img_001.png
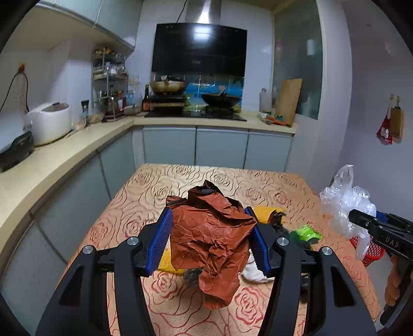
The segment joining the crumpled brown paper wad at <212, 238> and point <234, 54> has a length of 155.7 centimetres.
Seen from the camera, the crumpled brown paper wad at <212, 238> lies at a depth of 9.4 centimetres.
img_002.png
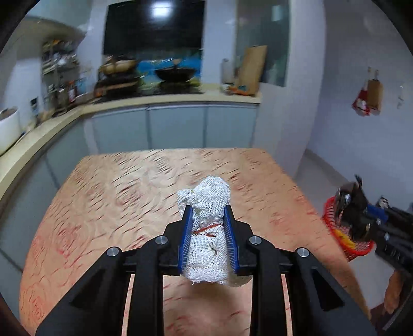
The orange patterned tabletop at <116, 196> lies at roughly 31.3 centimetres from the camera.
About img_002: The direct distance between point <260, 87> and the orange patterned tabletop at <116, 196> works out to 107.4 centimetres.
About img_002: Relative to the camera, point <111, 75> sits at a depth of 80.3 centimetres.
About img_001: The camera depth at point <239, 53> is 114.3 centimetres.
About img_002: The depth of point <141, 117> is 85.2 centimetres.
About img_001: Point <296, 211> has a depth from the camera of 39.1 centimetres.
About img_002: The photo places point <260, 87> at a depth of 95.7 centimetres.
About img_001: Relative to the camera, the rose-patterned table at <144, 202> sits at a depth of 39.6 centimetres.
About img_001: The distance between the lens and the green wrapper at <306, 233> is 29.0 centimetres.
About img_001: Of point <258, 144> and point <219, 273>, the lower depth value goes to point <219, 273>.
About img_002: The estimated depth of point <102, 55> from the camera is 87.3 centimetres.
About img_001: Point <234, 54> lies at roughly 114.8 centimetres from the camera.
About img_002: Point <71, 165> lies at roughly 61.6 centimetres from the camera.
